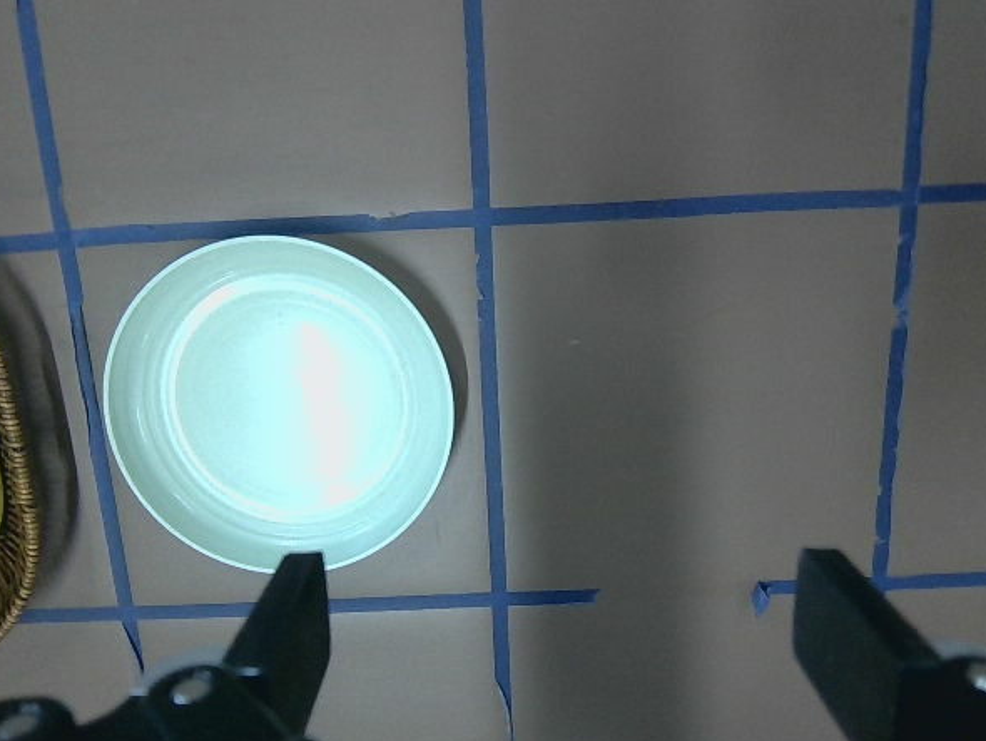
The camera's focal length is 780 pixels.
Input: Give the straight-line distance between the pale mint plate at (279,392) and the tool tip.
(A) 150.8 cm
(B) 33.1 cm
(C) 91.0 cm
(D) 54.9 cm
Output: B
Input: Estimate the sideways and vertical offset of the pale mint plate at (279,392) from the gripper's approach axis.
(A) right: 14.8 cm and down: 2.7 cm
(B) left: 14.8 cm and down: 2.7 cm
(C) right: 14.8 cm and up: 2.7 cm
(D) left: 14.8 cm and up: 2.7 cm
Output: B
